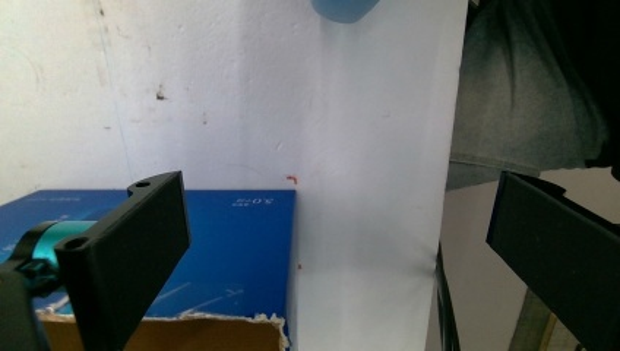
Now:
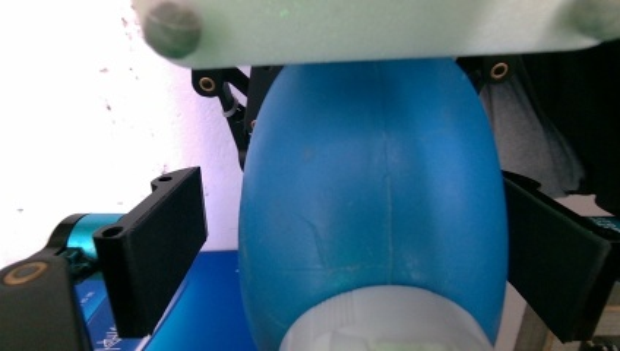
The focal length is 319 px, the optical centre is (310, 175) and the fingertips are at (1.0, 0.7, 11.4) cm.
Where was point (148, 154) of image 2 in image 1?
[142, 70]
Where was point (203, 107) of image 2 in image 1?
[209, 19]
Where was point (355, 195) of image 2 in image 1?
out of view
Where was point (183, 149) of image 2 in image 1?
[182, 67]
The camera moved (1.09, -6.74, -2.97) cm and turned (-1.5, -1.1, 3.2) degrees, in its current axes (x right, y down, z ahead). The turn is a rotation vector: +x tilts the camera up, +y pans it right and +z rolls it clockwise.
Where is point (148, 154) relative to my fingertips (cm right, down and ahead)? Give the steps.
Same point in image 1: (142, 70)
Lens distortion: small
Without the rotation = (142, 70) rotated by (1.5, 1.1, -3.2) degrees = (143, 71)
Disparity in y = 71 - 154 = -83 px
Pixels from centre = 71 - 175 = -104 px
Depth = (focal length · move down - pixels from centre · move ahead) / disparity = (319 · (-6.74) - (-104) · (-2.97)) / (-83) = (-2150.06 - 308.88) / (-83) = -2458.94 / (-83) = 29.6 cm
Right of the camera ≈ -15.2 cm
Down from the camera ≈ -2.0 cm
Offset = (right, down, depth) - fingertips = (-15.2, -2.0, 29.6) - (1.0, 0.7, 11.4) = (-16.2, -2.7, 18.2) cm
Would closing now pinch that exact spot? no
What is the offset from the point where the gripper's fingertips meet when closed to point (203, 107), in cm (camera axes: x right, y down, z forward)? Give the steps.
Same point in image 1: (209, 19)
Lens distortion: small
Without the rotation = (209, 19) rotated by (1.5, 1.1, -3.2) degrees = (206, 15)
Disparity in y = 15 - 107 = -92 px
Pixels from centre = 15 - 175 = -160 px
Depth = (focal length · move down - pixels from centre · move ahead) / disparity = (319 · (-6.74) - (-160) · (-2.97)) / (-92) = (-2150.06 - 475.2) / (-92) = -2625.26 / (-92) = 28.5 cm
Right of the camera = (x - centre x) · depth / focal length = (203 - 310) · 28.5 / 319 = -9.6 cm
Down from the camera = (y - centre y) · depth / focal length = (107 - 175) · 28.5 / 319 = -6.1 cm
Offset = (right, down, depth) - fingertips = (-9.6, -6.1, 28.5) - (1.0, 0.7, 11.4) = (-10.6, -6.8, 17.1) cm
Would closing now pinch that exact spot? no
